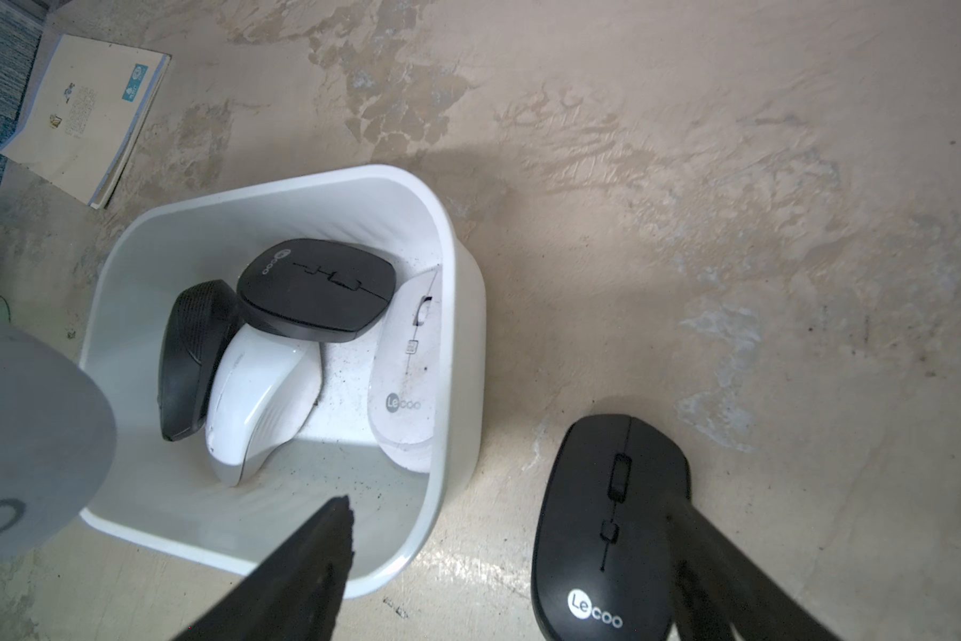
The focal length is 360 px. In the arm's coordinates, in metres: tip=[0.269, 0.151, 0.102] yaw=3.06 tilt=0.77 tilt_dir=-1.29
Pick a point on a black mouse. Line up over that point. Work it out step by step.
Black mouse: at (599, 570)
Going straight down, the gripper lands at: (558, 479)
Offset right in the image ≈ 0.016 m
Offset up in the image ≈ -0.030 m
Image right, in the arm's axes = (cos(yaw), sin(yaw)) = (cos(3.06), sin(3.06)) = (-0.997, 0.082)
Image up, in the arm's axes = (-sin(yaw), cos(yaw)) = (-0.082, -0.997)
Move = offset right * image right + offset up * image up = 0.016 * (-0.997, 0.082) + (-0.030) * (-0.082, -0.997) = (-0.013, 0.031) m
Goal = tip + move = (0.269, 0.151) + (-0.013, 0.031) = (0.256, 0.182) m
Distance to move = sqrt((-0.013)^2 + 0.031^2) = 0.034 m
Lined up before the move (within 0.02 m)? 0.034 >= 0.02, so no
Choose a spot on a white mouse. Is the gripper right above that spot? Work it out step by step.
White mouse: at (265, 390)
Going straight down, the gripper lands at: (558, 479)
Offset right in the image ≈ -0.174 m
Offset up in the image ≈ 0.037 m
Image right, in the arm's axes = (cos(yaw), sin(yaw)) = (cos(3.06), sin(3.06)) = (-0.997, 0.082)
Image up, in the arm's axes = (-sin(yaw), cos(yaw)) = (-0.082, -0.997)
Move = offset right * image right + offset up * image up = -0.174 * (-0.997, 0.082) + 0.037 * (-0.082, -0.997) = (0.170, -0.051) m
Goal = tip + move = (0.269, 0.151) + (0.170, -0.051) = (0.439, 0.100) m
Distance to move = sqrt(0.170^2 + (-0.051)^2) = 0.177 m
Lined up (within 0.02 m)? 0.177 >= 0.02, so no
